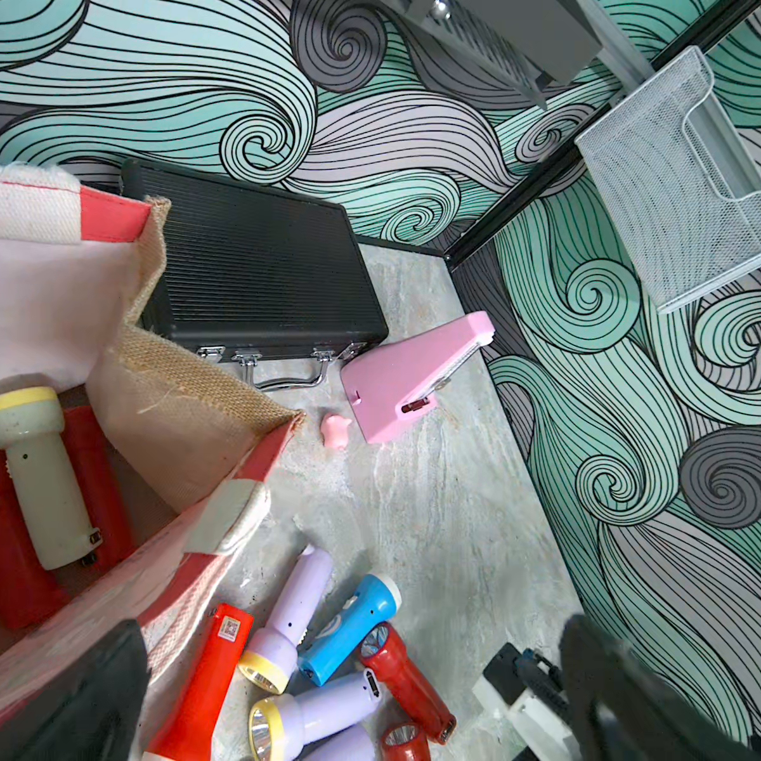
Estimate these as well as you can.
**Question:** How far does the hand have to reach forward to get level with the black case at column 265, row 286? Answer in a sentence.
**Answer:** In the pointing direction, the distance still to close between the jaws and the black case at column 265, row 286 is 42.4 cm.

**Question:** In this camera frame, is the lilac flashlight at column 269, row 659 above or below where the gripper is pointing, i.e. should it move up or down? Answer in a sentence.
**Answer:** For the jaws to point directly at the lilac flashlight at column 269, row 659, the camera frame direction is down.

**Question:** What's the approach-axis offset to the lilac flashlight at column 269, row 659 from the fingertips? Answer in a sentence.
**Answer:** For the fingertips to be even with the lilac flashlight at column 269, row 659, the arm must advance 17.3 cm.

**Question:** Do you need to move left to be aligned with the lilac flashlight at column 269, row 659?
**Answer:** Yes

